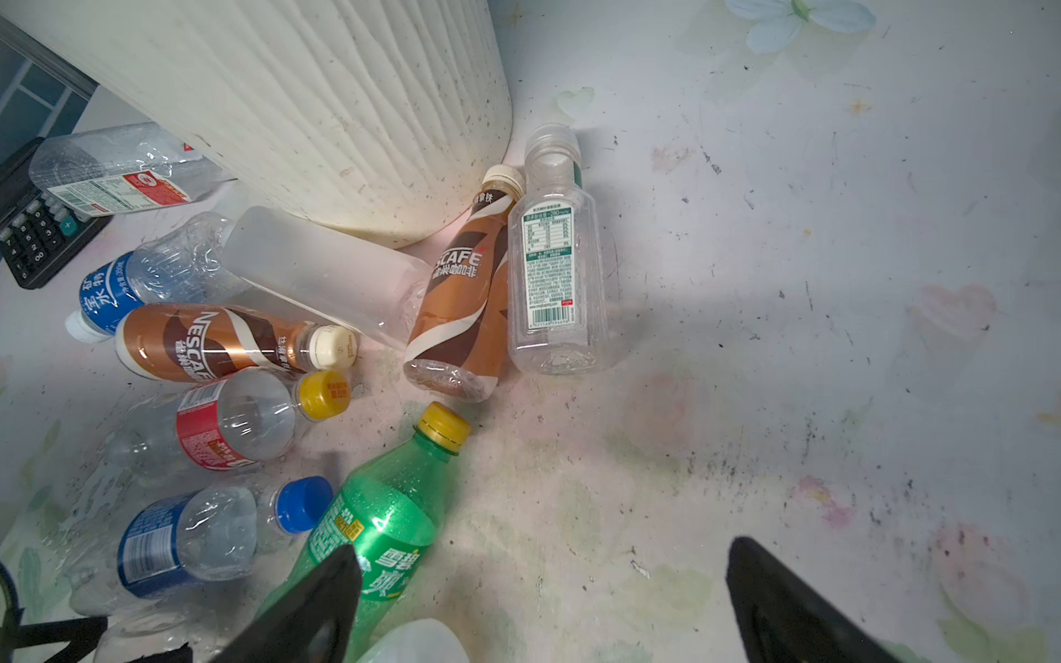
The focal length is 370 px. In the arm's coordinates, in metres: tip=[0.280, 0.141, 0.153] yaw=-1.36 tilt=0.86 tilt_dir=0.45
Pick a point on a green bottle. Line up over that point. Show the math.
Green bottle: pixel (379, 528)
Going straight down, the gripper lands at: (598, 524)
Gap right in the picture ~ -0.106 m
Gap up in the picture ~ 0.000 m
Picture right, in the arm's axes = (cos(yaw), sin(yaw)) = (cos(-1.36), sin(-1.36)) = (0.209, -0.978)
Picture up, in the arm's axes = (-sin(yaw), cos(yaw)) = (0.978, 0.209)
Move = gap right * picture right + gap up * picture up = -0.106 * (0.209, -0.978) + 0.000 * (0.978, 0.209) = (-0.022, 0.104) m
Target = tip + move = (0.280, 0.141) + (-0.022, 0.104) = (0.258, 0.245) m
Length of the move = sqrt((-0.022)**2 + 0.104**2) = 0.106 m
Lined up already (within 0.02 m)? 0.106 >= 0.02, so no
